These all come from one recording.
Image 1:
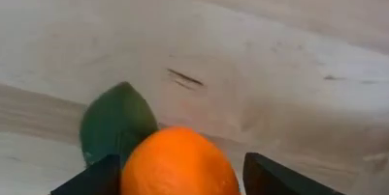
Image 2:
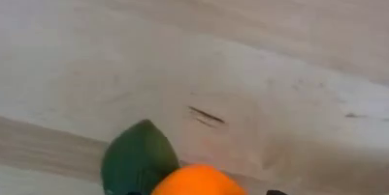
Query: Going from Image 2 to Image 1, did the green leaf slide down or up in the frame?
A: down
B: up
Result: B
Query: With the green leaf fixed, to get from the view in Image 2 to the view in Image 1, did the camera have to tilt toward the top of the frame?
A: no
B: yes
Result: A
